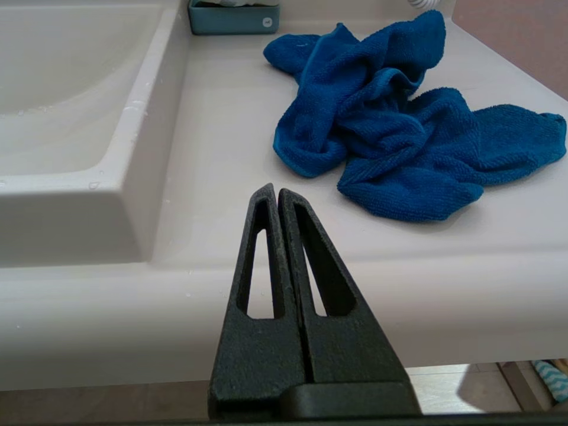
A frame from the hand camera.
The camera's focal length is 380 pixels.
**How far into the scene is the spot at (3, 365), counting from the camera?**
The depth is 19.0 cm.

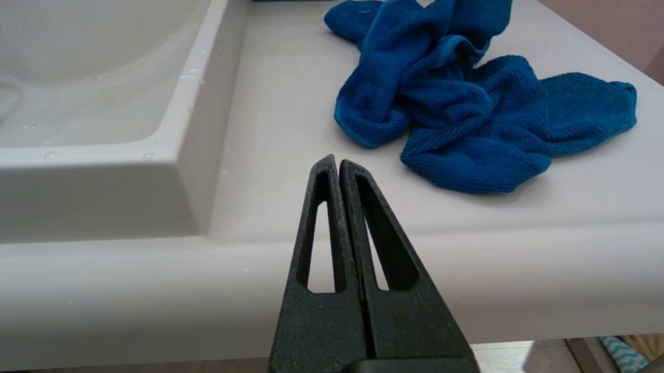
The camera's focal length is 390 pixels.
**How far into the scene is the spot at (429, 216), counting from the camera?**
The depth is 23.0 cm.

